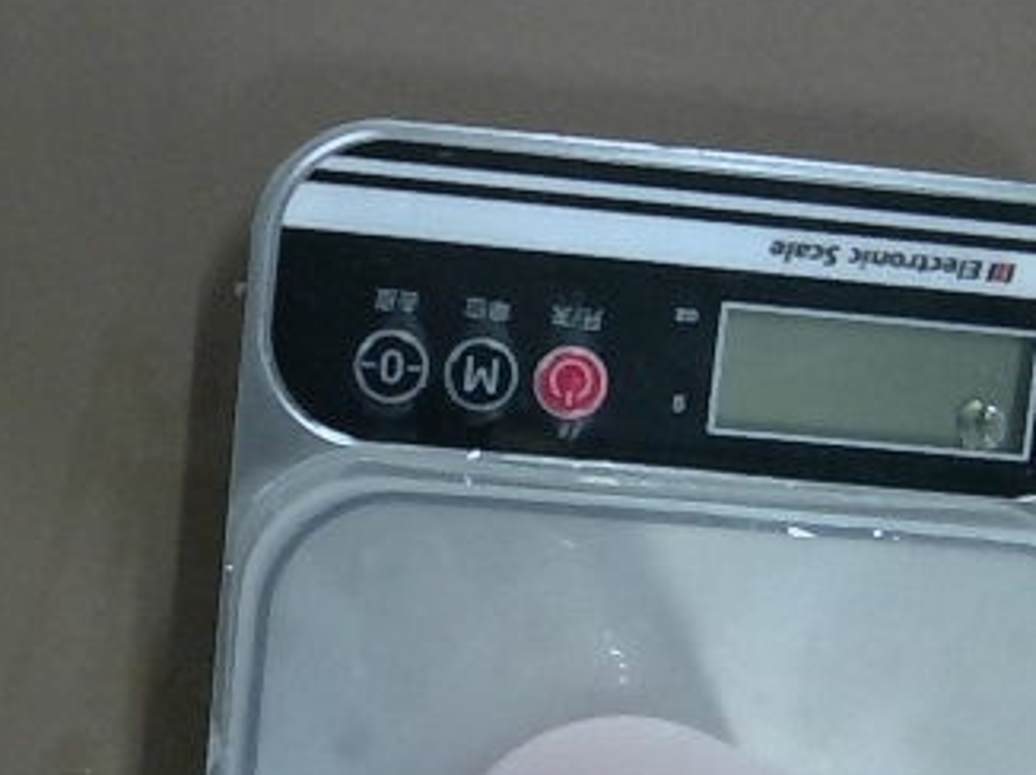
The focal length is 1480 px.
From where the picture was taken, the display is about 24.1 centimetres away.
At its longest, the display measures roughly 5.4 centimetres.
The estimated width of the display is 2.1 centimetres.
